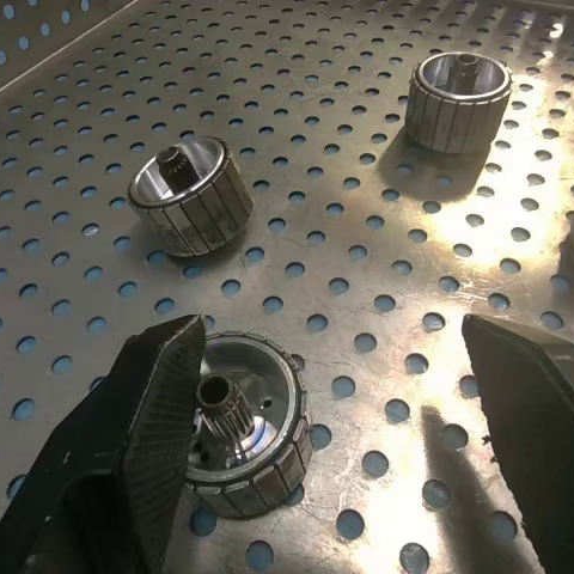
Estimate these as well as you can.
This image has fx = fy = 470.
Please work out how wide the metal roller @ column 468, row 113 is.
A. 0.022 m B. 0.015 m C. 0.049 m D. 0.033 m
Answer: D
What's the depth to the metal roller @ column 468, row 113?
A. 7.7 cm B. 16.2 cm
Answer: B
